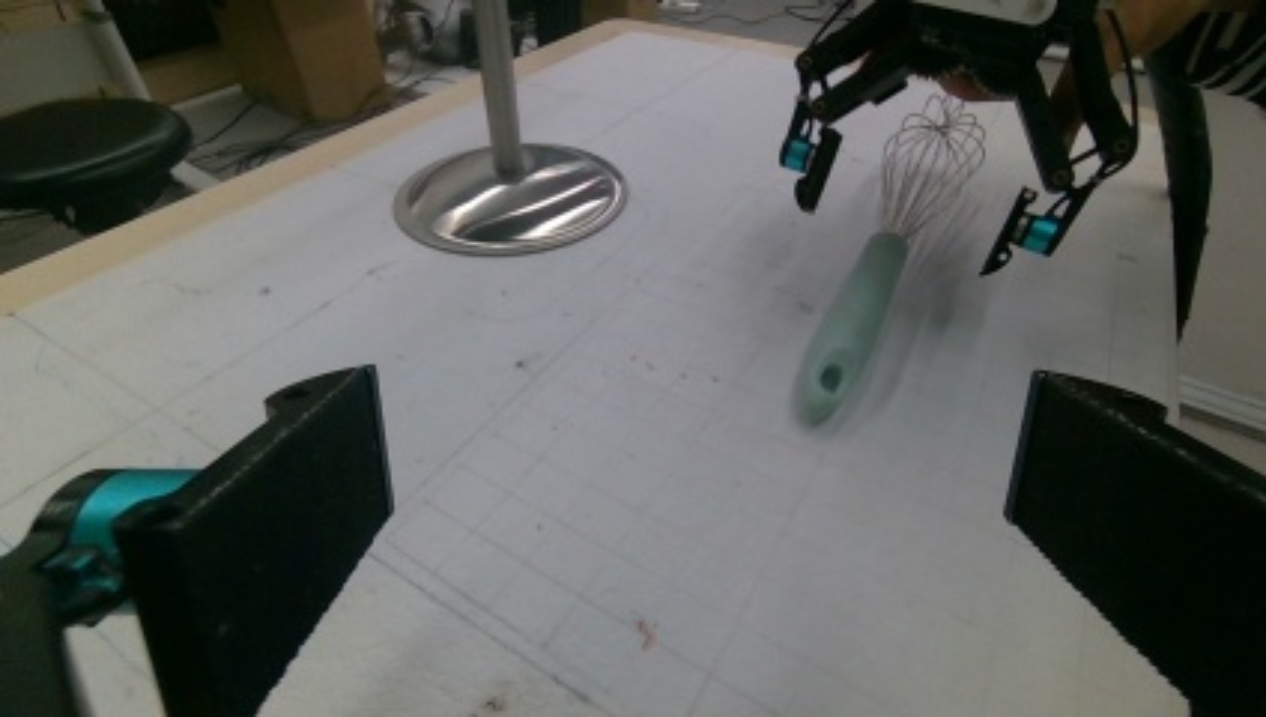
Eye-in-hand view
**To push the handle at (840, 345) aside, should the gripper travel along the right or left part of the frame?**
right

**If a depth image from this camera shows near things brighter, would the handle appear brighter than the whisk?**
yes

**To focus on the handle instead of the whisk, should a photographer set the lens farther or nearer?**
nearer

